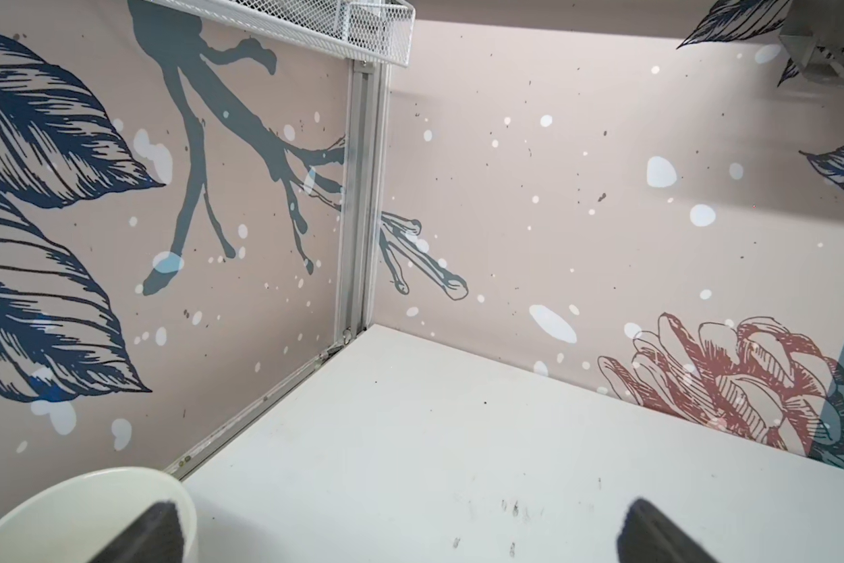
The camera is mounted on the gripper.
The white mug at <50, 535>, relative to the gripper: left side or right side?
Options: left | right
left
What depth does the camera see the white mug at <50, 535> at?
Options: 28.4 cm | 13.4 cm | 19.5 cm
19.5 cm
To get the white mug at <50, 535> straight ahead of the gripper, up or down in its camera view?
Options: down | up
down
